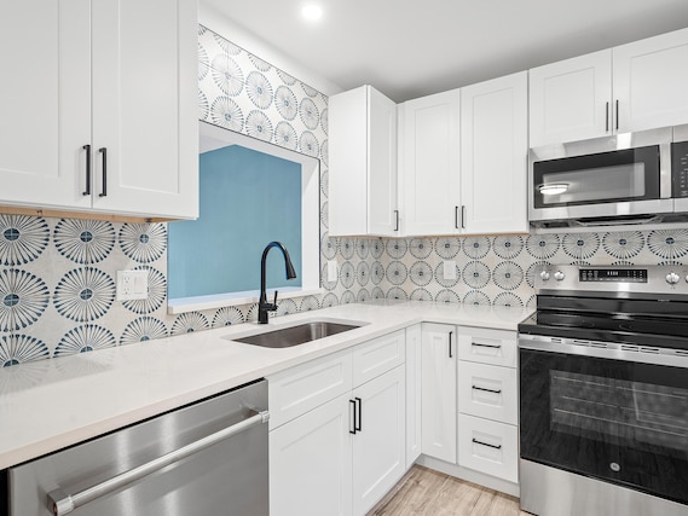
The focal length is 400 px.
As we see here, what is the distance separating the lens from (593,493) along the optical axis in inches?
68.2

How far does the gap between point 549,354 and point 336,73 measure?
197 centimetres

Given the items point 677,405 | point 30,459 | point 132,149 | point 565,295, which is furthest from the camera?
point 565,295

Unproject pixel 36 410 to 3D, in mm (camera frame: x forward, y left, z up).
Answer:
(889, 681, -338)

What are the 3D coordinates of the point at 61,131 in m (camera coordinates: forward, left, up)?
(1.06, 0.74, 0.33)

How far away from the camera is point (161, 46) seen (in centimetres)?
130

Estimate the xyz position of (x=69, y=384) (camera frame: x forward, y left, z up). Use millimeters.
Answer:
(1061, 727, -336)

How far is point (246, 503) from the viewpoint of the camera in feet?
3.88

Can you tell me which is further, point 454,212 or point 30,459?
point 454,212

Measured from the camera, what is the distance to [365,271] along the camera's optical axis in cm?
294

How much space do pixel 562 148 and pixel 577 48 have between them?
2.03 ft

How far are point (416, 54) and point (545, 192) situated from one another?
1.05m

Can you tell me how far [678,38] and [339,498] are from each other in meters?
2.52

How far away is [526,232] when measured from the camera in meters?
2.26

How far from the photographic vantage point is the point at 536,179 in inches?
84.8

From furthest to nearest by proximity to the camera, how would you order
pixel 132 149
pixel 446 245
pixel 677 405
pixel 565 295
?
pixel 446 245
pixel 565 295
pixel 677 405
pixel 132 149

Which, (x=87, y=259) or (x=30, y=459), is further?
(x=87, y=259)

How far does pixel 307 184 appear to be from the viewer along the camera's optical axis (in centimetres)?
253

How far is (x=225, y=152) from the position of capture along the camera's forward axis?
3.14m

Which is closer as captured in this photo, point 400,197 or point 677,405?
point 677,405

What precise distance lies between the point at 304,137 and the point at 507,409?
1.85 metres

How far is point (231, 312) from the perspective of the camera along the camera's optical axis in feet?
6.39

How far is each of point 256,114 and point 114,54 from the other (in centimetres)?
95
